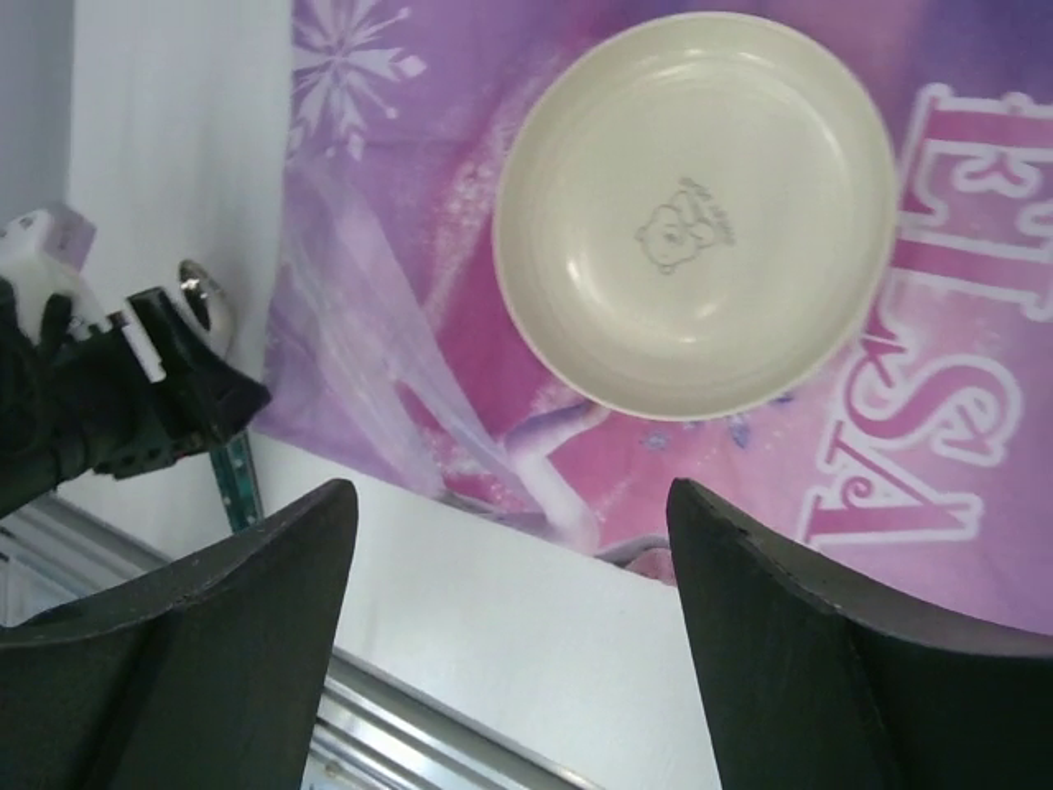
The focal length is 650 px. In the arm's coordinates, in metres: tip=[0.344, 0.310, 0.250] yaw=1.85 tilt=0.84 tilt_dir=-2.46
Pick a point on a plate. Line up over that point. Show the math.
Plate: at (696, 213)
Where the gripper would land: (674, 397)
Error right in the image ≈ 0.007 m
Error up in the image ≈ 0.097 m
Image right, in the arm's axes = (cos(yaw), sin(yaw)) = (cos(1.85), sin(1.85)) = (-0.276, 0.961)
Image up, in the arm's axes = (-sin(yaw), cos(yaw)) = (-0.961, -0.276)
Move = error right × image right + error up × image up = 0.007 × (-0.276, 0.961) + 0.097 × (-0.961, -0.276) = (-0.095, -0.020) m
Target = tip + move = (0.344, 0.310) + (-0.095, -0.020) = (0.249, 0.290) m
Distance to move = √((-0.095)² + (-0.020)²) = 0.097 m
Lined up before the move (within 0.02 m)? 0.097 ≥ 0.02, so no
